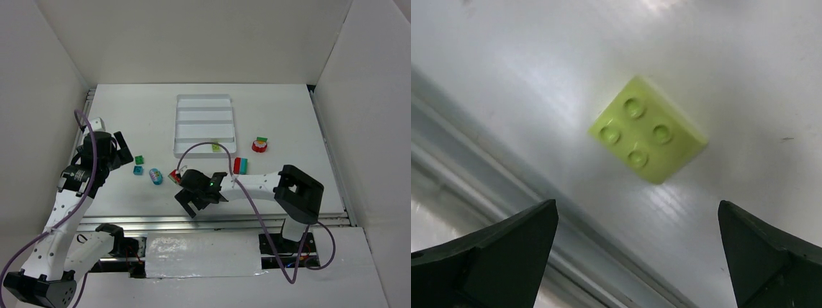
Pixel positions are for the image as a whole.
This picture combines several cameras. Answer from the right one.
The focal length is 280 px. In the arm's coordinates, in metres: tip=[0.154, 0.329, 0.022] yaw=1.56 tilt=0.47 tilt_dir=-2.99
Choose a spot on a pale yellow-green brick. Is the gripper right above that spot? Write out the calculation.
Pale yellow-green brick: pixel (648, 129)
Where the gripper would land: (638, 198)
Offset right in the image: about 0.008 m
Offset up in the image: about 0.045 m
Image right, in the arm's axes = (cos(yaw), sin(yaw)) = (cos(1.56), sin(1.56)) = (0.011, 1.000)
Image up, in the arm's axes = (-sin(yaw), cos(yaw)) = (-1.000, 0.011)
Move = offset right * image right + offset up * image up = 0.008 * (0.011, 1.000) + 0.045 * (-1.000, 0.011) = (-0.045, 0.008) m
Target = tip + move = (0.154, 0.329) + (-0.045, 0.008) = (0.109, 0.337) m
Distance to move = sqrt((-0.045)^2 + 0.008^2) = 0.046 m
Lined up (within 0.02 m)? 0.046 >= 0.02, so no
